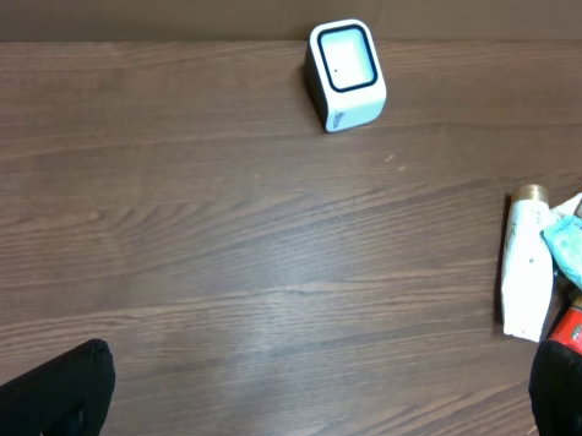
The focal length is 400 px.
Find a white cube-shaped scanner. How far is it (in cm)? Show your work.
Location: (344, 80)
Opposite edges: (328, 24), (357, 125)
Span in the image = √((357 − 328)² + (125 − 24)²) = 105 px
Physical span ≈ 13.8 cm
Distance = focal length × physical span ÷ span in the image = 400 × 13.8 ÷ 105 = 52.6 cm
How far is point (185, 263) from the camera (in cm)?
48.8
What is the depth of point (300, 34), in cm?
61.4
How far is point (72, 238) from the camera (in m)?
0.47
